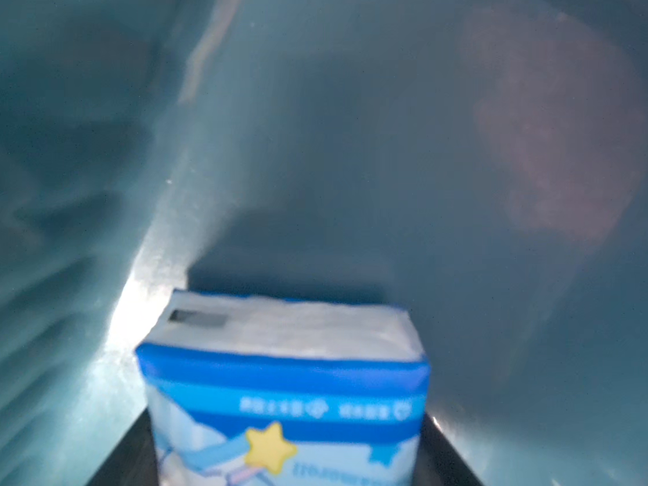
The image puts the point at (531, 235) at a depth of 8.7 cm.
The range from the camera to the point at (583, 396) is 9.9 cm.
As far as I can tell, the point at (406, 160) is 8.2 cm from the camera.
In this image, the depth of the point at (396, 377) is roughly 7.0 cm.
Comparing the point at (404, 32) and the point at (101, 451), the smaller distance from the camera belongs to the point at (404, 32).
